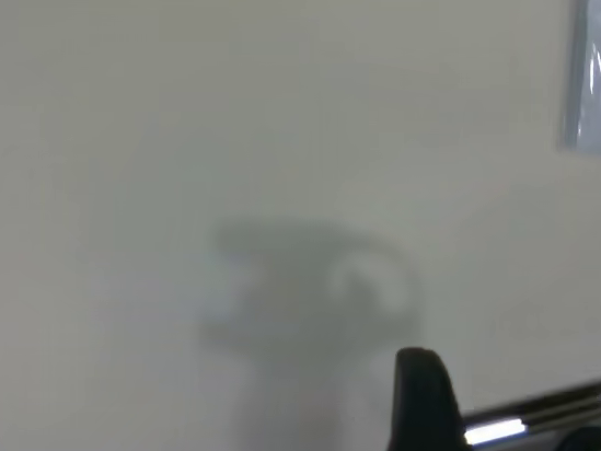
Looking at this photo, what's the depth of pixel (549, 50)?
About 0.526 meters
Kindly provide the distance between pixel (208, 76) and pixel (21, 218).
About 0.181 meters
What's the depth of pixel (208, 76) in this frame?
About 0.524 meters
Tell me how far it is between pixel (516, 274) and pixel (308, 49).
About 0.241 meters
